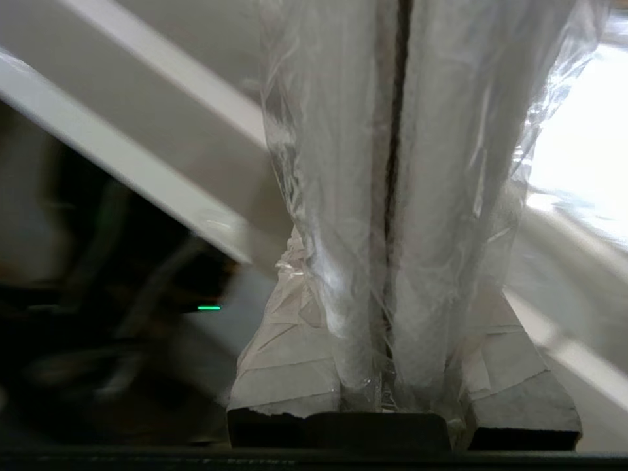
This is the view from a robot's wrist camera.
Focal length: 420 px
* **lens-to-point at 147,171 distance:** 16.5 centimetres.
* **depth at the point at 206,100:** 18.3 centimetres.
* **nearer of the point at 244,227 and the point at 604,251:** The point at 244,227.
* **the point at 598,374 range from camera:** 18.2 centimetres.
